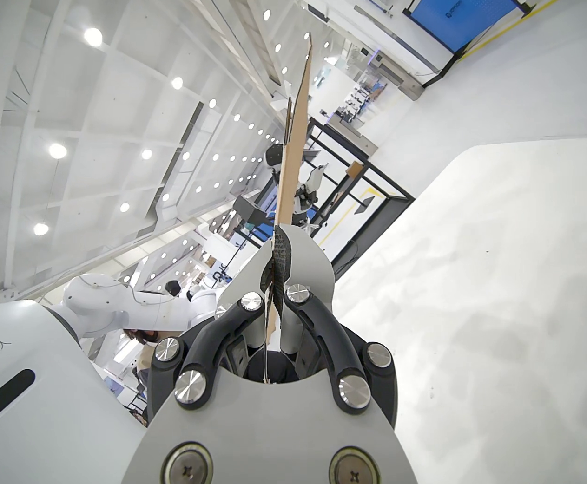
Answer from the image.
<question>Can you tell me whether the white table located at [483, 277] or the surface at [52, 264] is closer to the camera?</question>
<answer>The white table located at [483, 277].</answer>
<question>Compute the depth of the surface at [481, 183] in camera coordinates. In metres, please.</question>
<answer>0.378 metres from the camera.</answer>
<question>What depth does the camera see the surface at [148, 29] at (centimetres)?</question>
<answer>Maybe 250.7 centimetres.</answer>
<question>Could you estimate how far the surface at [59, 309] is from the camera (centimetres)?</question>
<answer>Roughly 39.3 centimetres from the viewpoint.</answer>
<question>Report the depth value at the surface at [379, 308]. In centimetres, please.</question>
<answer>It's 42.6 centimetres away.</answer>
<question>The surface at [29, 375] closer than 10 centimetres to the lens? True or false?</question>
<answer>False</answer>
